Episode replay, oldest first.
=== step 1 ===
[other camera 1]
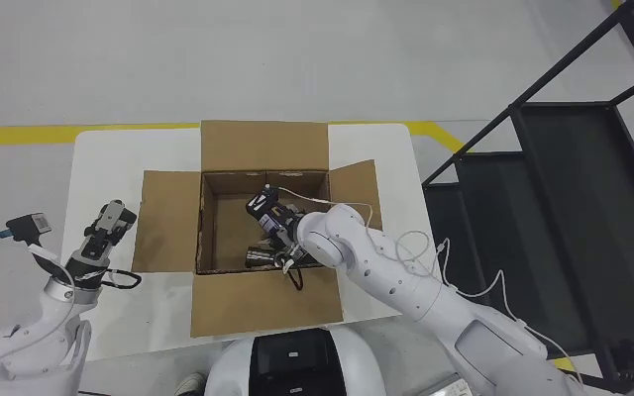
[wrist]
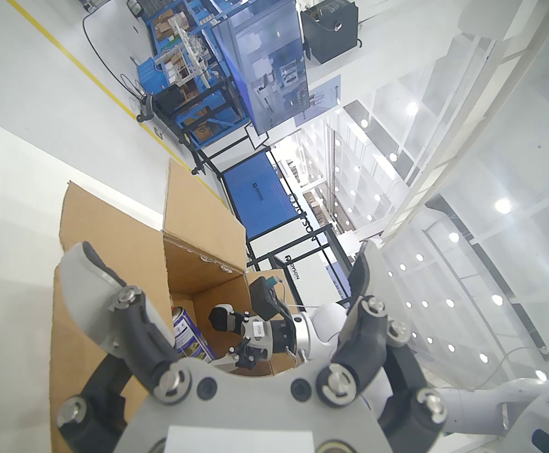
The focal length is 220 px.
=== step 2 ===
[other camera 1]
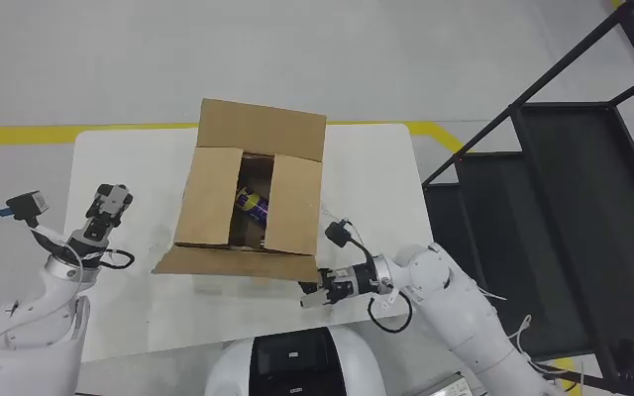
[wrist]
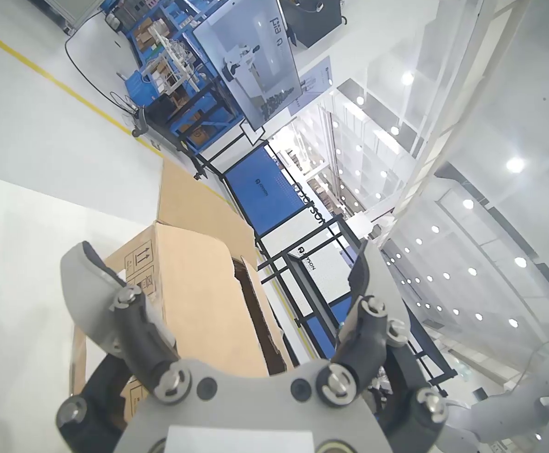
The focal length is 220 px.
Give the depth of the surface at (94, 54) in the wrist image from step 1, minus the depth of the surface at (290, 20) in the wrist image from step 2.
-1.14 m
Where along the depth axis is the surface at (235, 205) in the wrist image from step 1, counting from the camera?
3.69 m
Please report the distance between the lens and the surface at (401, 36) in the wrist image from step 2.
3.41 m
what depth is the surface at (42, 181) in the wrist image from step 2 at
0.95 m
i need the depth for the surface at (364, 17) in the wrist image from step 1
3.11 m
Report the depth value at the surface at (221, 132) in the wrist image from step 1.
3.23 m
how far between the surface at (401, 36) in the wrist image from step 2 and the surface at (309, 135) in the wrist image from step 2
3.26 m
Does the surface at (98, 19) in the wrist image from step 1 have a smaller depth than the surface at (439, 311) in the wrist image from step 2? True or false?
true
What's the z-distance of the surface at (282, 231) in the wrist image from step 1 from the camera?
3.42 m
